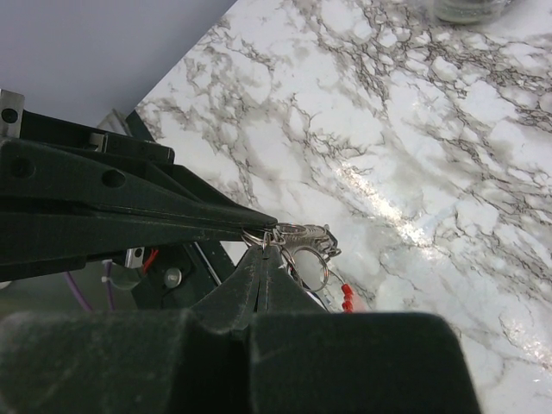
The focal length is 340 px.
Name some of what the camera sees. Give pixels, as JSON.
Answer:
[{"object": "rings", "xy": [304, 230]}]

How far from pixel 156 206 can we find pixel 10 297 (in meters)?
0.68

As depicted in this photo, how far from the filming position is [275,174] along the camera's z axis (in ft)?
1.55

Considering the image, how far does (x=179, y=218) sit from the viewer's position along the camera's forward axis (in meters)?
0.16

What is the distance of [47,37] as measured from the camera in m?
0.52

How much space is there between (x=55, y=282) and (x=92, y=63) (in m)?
0.39

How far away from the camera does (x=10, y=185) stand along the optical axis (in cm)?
12.6

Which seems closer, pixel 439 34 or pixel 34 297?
pixel 439 34

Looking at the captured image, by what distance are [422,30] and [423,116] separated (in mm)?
127

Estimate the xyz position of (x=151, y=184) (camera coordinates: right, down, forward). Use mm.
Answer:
(-59, -12, 157)

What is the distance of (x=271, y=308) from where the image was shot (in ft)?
0.27

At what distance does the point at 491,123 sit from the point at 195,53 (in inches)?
19.39

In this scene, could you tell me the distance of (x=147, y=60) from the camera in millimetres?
622

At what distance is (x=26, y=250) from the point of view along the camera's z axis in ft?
0.44

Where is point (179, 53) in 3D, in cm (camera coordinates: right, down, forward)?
(-18.7, -29.6, 63.9)

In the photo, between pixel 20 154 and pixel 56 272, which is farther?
pixel 56 272

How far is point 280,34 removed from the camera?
540 millimetres

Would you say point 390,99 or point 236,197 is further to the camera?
point 236,197
